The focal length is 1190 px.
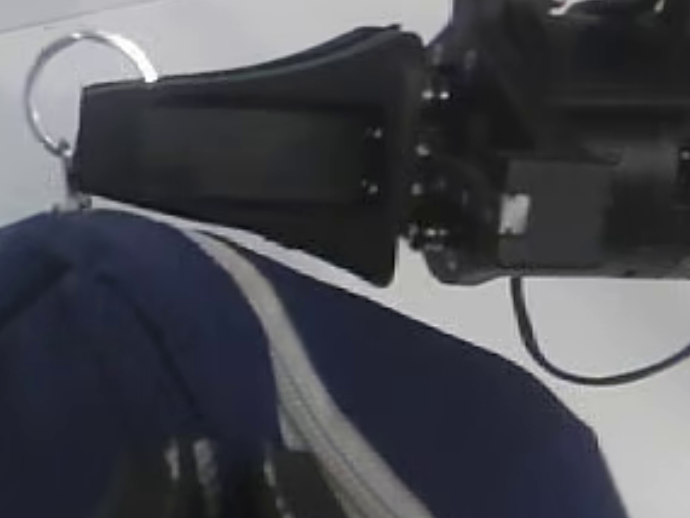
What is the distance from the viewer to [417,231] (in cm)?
25.3

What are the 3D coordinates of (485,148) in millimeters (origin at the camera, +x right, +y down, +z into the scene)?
(28, -23, 248)

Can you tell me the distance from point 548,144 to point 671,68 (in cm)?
3.4

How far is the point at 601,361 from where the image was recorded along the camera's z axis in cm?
57.6

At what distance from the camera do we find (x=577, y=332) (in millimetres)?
584

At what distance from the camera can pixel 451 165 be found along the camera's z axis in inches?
9.76

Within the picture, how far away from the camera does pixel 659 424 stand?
0.560 m

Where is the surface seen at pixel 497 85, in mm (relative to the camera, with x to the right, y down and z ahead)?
(31, -35, 246)

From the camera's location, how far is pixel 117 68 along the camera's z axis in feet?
1.900

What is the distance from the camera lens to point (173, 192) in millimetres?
249

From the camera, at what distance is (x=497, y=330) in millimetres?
573

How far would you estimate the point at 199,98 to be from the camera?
0.244 metres

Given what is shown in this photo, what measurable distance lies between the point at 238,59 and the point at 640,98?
1.295 feet

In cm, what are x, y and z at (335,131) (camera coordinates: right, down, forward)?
(-0.2, -2.6, 24.9)
